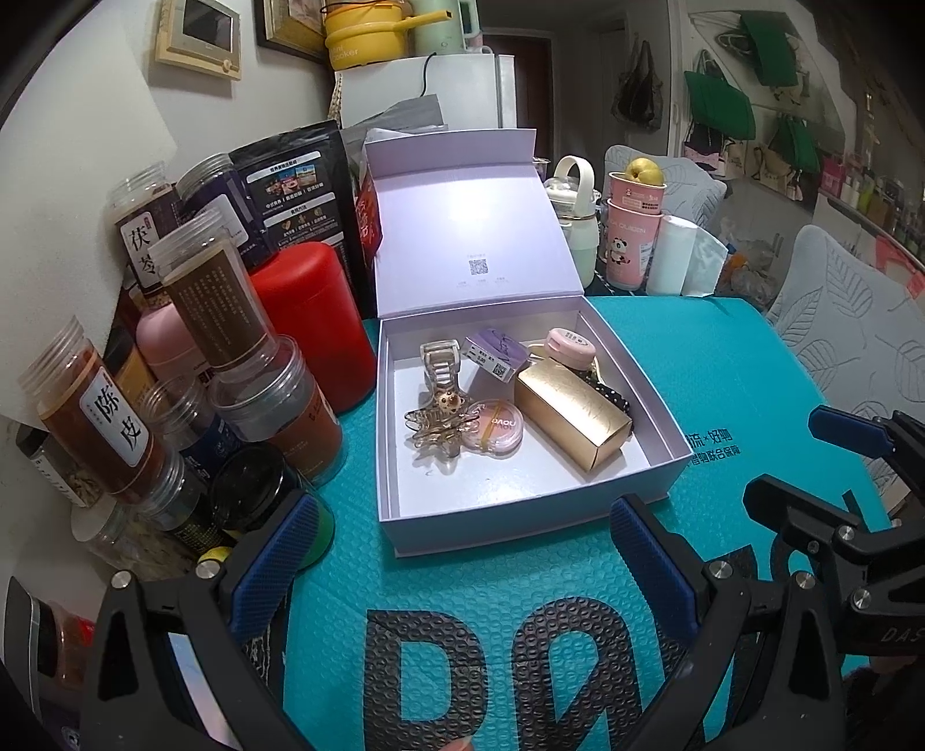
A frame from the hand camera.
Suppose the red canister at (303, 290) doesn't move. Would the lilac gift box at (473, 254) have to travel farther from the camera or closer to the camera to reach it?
closer
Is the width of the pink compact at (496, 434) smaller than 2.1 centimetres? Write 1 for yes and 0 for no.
0
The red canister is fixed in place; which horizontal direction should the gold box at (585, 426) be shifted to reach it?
left
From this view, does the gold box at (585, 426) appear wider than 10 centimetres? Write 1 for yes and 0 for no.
0
